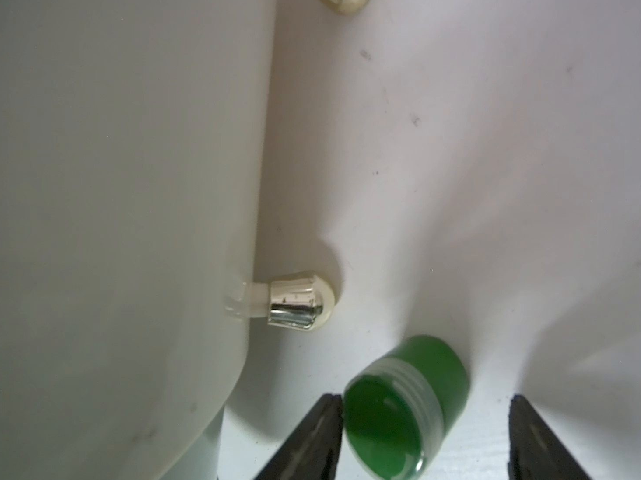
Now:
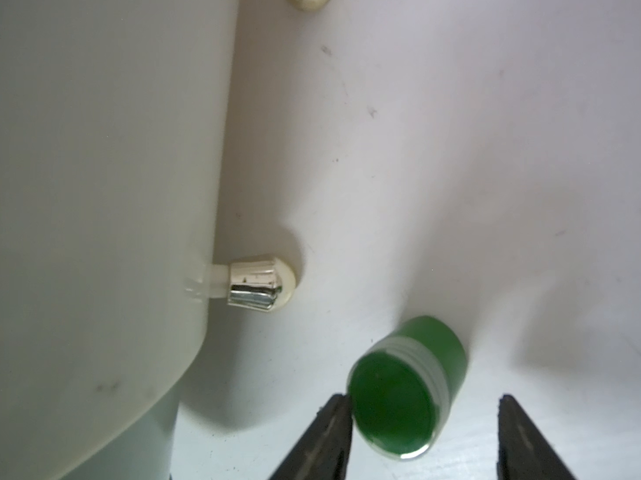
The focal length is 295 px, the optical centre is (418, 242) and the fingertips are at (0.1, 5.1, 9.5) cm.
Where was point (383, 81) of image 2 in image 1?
[428, 86]
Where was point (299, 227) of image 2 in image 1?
[339, 243]
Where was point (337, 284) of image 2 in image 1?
[377, 305]
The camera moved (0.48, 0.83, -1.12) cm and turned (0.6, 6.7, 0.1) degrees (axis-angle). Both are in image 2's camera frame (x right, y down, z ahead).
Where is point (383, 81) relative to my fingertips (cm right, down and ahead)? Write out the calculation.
In image 1: (428, 86)
Lens distortion: small
Without the rotation = (428, 86) rotated by (-0.6, -6.7, -0.1) degrees = (393, 89)
Shift in x = 393 - 383 = 10 px
Pixels from centre = 393 - 418 = -25 px
Depth = (focal length * move right - pixels from centre * move ahead) / shift = (295 * 0.48 - (-25) * (-1.12)) / 10 = (141.6 - 28) / 10 = 113.6 / 10 = 11.4 cm
Right of the camera: about -1.4 cm
Down from the camera: about -5.8 cm
Offset = (right, down, depth) - fingertips = (-1.4, -5.8, 11.4) - (0.1, 5.1, 9.5) = (-1.5, -10.9, 1.9) cm
Is that point where the fingertips would close? no
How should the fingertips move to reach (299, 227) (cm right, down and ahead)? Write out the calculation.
In image 1: (339, 243)
Lens distortion: small
Without the rotation = (339, 243) rotated by (-0.6, -6.7, -0.1) degrees = (301, 246)
Shift in y = 246 - 227 = 19 px
Pixels from centre = 246 - 242 = 4 px
Depth = (focal length * move down - pixels from centre * move ahead) / shift = (295 * 0.83 - 4 * (-1.12)) / 19 = (244.85 - (-4.48)) / 19 = 249.33 / 19 = 13.1 cm
Right of the camera = (x - centre x) * depth / focal length = (299 - 418) * 13.1 / 295 = -5.3 cm
Down from the camera = (y - centre y) * depth / focal length = (227 - 242) * 13.1 / 295 = -0.7 cm
Offset = (right, down, depth) - fingertips = (-5.3, -0.7, 13.1) - (0.1, 5.1, 9.5) = (-5.4, -5.8, 3.6) cm
Is that point where the fingertips would close? no
